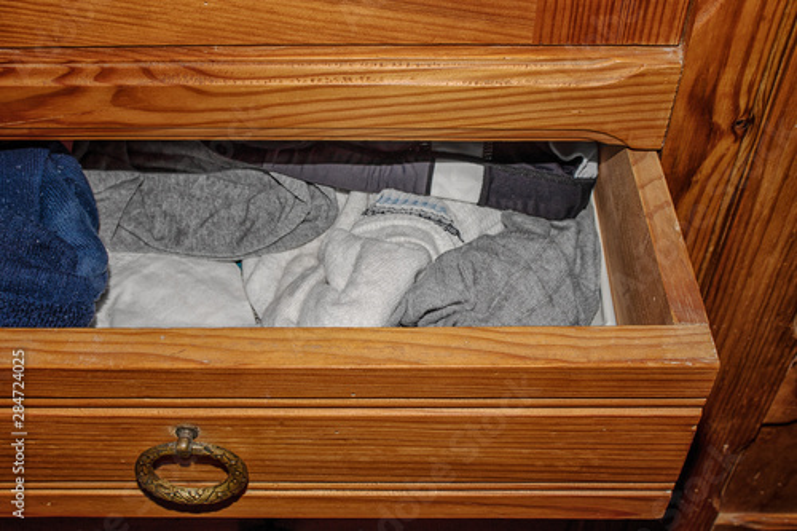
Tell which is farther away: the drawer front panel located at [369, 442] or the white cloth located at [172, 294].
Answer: the white cloth
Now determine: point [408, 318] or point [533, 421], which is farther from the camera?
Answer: point [408, 318]
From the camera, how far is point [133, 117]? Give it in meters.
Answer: ~0.717 meters
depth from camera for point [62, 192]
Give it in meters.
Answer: ~0.787 meters
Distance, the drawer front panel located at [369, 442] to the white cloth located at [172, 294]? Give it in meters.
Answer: ~0.251 meters
